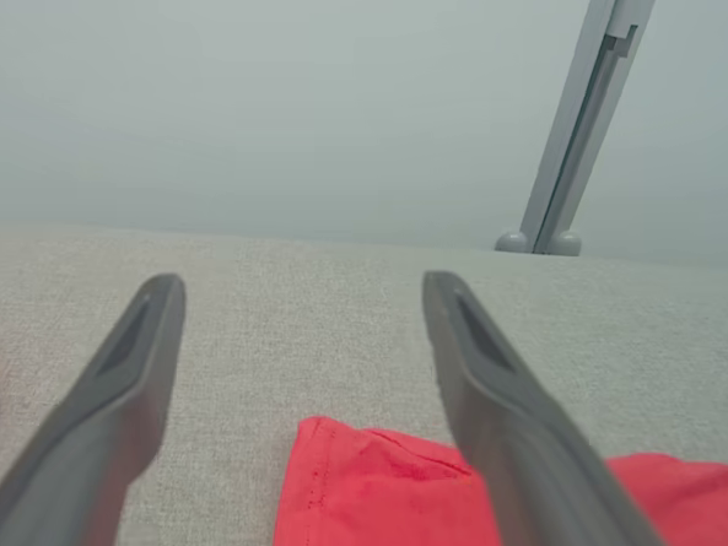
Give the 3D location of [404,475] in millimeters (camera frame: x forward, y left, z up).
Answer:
(256, -16, -84)

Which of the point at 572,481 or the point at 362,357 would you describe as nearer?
the point at 572,481

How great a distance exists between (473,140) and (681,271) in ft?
0.934

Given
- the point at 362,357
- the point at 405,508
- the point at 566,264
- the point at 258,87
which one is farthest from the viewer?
the point at 258,87

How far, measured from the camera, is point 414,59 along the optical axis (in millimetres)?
635

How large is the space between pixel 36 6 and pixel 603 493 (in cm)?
65.4

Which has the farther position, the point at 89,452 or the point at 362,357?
the point at 362,357

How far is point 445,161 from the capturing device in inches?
27.79

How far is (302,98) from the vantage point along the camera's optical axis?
0.640 meters

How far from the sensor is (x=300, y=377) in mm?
302

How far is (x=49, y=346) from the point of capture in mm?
296

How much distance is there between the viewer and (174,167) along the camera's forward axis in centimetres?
65.8

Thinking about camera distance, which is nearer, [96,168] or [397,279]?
[397,279]

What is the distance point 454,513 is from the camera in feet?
0.803

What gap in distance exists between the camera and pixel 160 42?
0.584 m

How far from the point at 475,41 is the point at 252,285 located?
40.9 cm

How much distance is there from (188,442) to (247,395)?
37 millimetres

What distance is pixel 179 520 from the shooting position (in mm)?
227

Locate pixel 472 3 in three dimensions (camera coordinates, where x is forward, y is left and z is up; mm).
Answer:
(614, -111, 278)

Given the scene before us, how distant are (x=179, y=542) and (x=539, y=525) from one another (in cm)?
18.9

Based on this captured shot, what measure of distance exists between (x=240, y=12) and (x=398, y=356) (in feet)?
1.386

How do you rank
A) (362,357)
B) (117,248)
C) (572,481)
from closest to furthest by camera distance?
(572,481)
(362,357)
(117,248)

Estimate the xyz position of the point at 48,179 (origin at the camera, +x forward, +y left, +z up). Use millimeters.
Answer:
(641, 352, 105)
